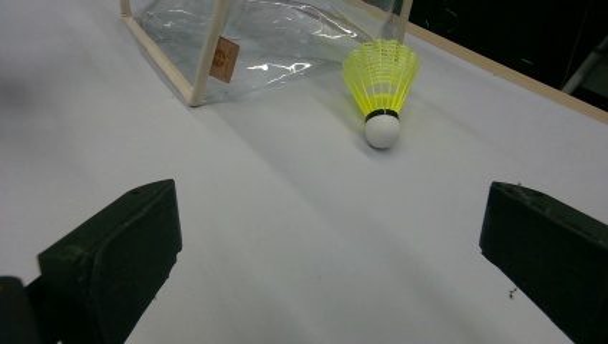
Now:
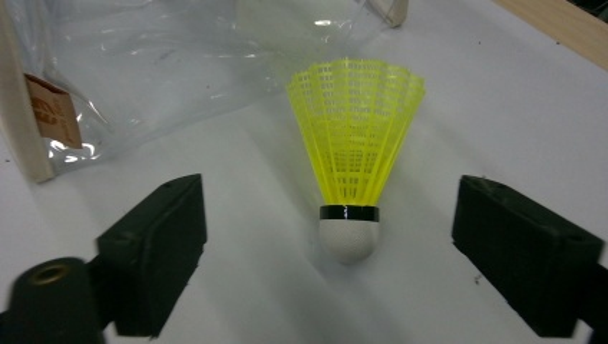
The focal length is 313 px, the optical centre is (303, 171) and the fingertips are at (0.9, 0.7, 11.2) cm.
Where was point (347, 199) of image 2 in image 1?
[381, 107]
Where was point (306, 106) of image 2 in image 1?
[357, 66]
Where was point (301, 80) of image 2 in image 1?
[354, 54]
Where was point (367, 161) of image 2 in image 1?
[392, 88]
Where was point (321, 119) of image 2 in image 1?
[366, 70]
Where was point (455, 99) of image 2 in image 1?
[436, 92]
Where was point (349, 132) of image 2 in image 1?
[382, 73]
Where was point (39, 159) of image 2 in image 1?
[202, 89]
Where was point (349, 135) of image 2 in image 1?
[382, 75]
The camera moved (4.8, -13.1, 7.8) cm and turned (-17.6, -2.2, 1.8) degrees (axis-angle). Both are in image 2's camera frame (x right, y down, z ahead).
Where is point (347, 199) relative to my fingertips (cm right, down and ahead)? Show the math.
Same point in image 1: (381, 107)
Lens distortion: small
Corrected for the turn = (381, 107) rotated by (17.6, 2.2, -1.8) degrees = (401, -8)
Parallax in y = -8 - 199 = -207 px
Pixels from centre = -8 - 171 = -179 px
Depth = (focal length * move down - pixels from centre * move ahead) / parallax = (313 * (-13.1) - (-179) * 7.8) / (-207) = (-4100.3 - (-1396.2)) / (-207) = -2704.1 / (-207) = 13.1 cm
Right of the camera = (x - centre x) * depth / focal length = (347 - 303) * 13.1 / 313 = 1.8 cm
Down from the camera = (y - centre y) * depth / focal length = (199 - 171) * 13.1 / 313 = 1.2 cm
Offset = (right, down, depth) - fingertips = (1.8, 1.2, 13.1) - (0.9, 0.7, 11.2) = (0.9, 0.5, 1.9) cm
If I closed now, would that point be between the fingertips? no
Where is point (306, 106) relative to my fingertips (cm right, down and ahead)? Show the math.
Same point in image 1: (357, 66)
Lens distortion: small
Corrected for the turn = (357, 66) rotated by (17.6, 2.2, -1.8) degrees = (375, -61)
Parallax in y = -61 - 106 = -167 px
Pixels from centre = -61 - 171 = -232 px
Depth = (focal length * move down - pixels from centre * move ahead) / parallax = (313 * (-13.1) - (-232) * 7.8) / (-167) = (-4100.3 - (-1809.6)) / (-167) = -2290.7 / (-167) = 13.7 cm
Right of the camera = (x - centre x) * depth / focal length = (306 - 303) * 13.7 / 313 = 0.1 cm
Down from the camera = (y - centre y) * depth / focal length = (106 - 171) * 13.7 / 313 = -2.8 cm
Offset = (right, down, depth) - fingertips = (0.1, -2.8, 13.7) - (0.9, 0.7, 11.2) = (-0.8, -3.5, 2.5) cm
If I closed now, would that point be between the fingertips? no
